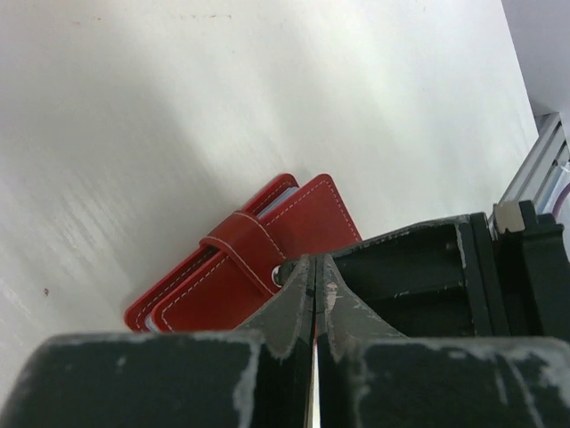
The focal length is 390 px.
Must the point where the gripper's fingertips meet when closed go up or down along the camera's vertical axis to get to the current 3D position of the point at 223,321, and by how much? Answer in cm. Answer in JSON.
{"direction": "down", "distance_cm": 2.6}

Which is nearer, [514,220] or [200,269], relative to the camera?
[514,220]

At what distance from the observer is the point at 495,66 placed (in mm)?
370

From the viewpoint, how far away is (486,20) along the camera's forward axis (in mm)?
362

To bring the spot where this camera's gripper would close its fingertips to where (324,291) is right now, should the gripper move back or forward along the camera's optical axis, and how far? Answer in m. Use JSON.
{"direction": "back", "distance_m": 0.045}

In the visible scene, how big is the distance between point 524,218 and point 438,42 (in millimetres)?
257

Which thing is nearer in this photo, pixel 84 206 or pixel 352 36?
pixel 84 206

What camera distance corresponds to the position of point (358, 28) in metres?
0.247

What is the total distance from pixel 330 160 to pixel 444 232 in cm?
10.8

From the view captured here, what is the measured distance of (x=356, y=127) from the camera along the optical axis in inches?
9.50

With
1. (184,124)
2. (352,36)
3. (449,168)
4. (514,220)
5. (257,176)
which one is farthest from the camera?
(449,168)

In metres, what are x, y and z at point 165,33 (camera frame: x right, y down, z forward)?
(-0.051, -0.078, 0.171)

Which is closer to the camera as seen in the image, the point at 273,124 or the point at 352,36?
the point at 273,124

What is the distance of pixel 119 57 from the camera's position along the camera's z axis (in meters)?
0.160

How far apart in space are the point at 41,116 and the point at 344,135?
153 millimetres

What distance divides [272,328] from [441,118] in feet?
0.905

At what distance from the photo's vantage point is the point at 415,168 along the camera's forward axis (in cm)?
27.8

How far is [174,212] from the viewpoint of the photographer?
170 millimetres

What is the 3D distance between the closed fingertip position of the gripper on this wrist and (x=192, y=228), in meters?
0.060

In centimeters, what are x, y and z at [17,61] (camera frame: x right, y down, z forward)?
(-9.2, -5.3, 14.1)

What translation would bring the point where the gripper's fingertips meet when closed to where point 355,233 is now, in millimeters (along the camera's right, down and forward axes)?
(26, -9, 54)

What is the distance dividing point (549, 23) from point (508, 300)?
0.482 m

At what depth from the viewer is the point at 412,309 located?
13.4 centimetres

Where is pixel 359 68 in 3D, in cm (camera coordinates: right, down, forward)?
(4.8, -9.4, 24.6)

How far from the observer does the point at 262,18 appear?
0.663 ft

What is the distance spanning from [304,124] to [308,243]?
7.1 centimetres

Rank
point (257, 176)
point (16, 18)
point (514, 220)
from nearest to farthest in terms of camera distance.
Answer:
point (514, 220), point (16, 18), point (257, 176)
